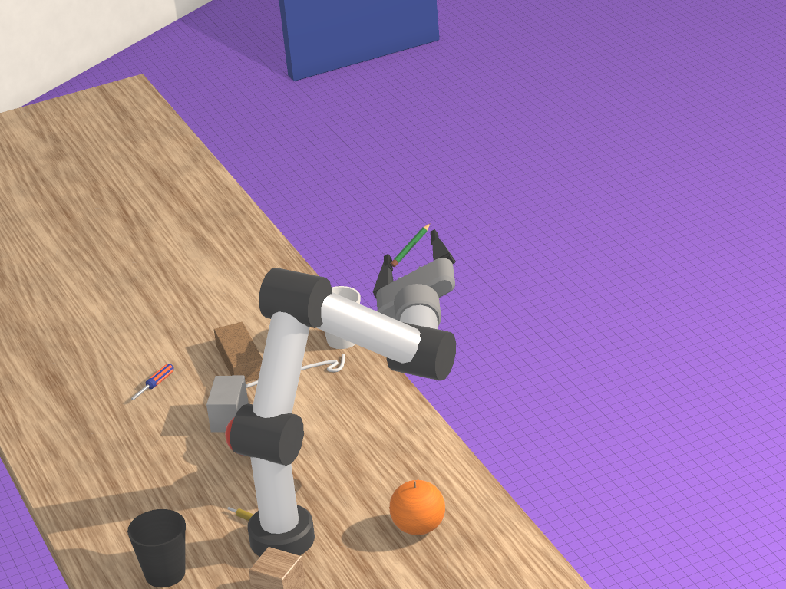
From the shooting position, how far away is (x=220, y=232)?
11.195 ft

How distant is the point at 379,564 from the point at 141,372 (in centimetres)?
60.4

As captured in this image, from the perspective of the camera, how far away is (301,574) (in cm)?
262.1

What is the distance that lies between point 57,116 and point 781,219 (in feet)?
6.24

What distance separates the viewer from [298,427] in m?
2.62

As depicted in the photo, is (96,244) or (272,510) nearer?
(272,510)

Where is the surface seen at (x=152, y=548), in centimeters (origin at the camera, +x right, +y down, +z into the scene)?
(-31.0, 32.8, 260.8)

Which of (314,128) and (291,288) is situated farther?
(314,128)

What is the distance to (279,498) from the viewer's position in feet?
8.68

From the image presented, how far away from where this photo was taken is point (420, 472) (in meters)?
2.82

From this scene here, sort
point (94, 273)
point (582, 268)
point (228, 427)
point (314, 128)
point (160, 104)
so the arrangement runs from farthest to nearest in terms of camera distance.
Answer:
point (314, 128)
point (582, 268)
point (160, 104)
point (94, 273)
point (228, 427)

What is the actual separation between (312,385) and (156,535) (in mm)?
429

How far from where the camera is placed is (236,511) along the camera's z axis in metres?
2.77

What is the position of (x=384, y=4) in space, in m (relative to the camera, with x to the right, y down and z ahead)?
(-0.023, -0.820, 5.718)

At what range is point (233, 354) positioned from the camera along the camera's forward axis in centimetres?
304.1

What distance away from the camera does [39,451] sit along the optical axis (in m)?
2.93

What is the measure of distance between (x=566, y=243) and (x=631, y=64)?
3.123 ft
